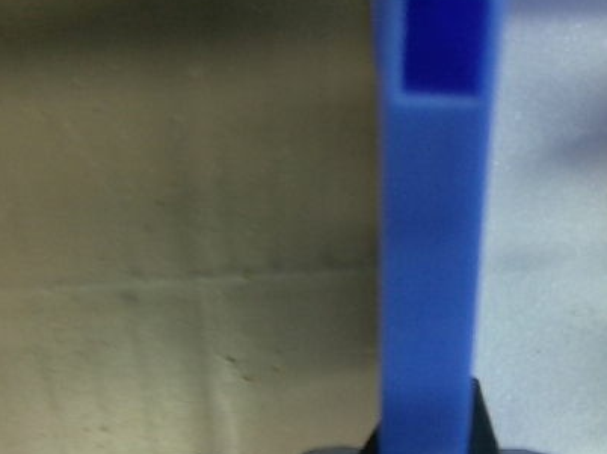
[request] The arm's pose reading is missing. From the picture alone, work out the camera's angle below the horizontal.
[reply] 63 deg
